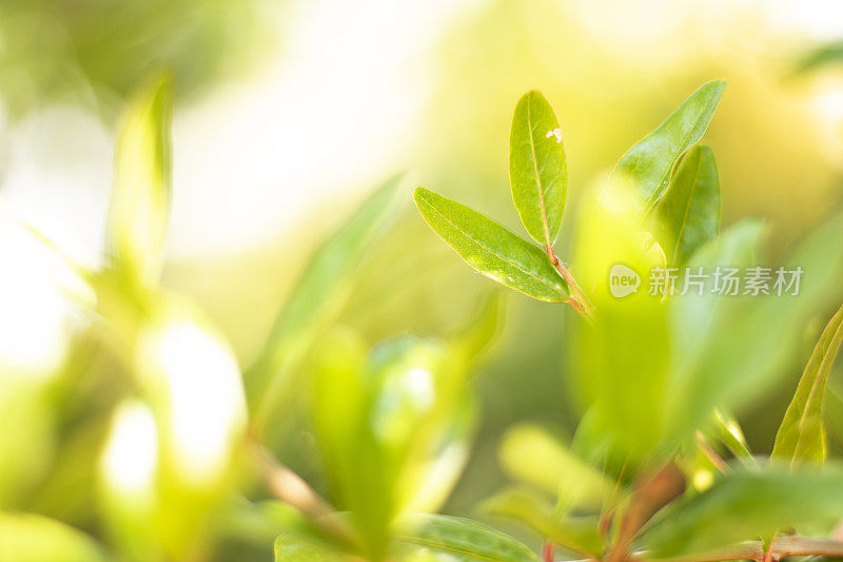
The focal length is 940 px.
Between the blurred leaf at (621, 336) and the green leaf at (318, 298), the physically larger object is the green leaf.
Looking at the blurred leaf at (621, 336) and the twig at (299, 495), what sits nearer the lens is the blurred leaf.
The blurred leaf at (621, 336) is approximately 14 millimetres in width.
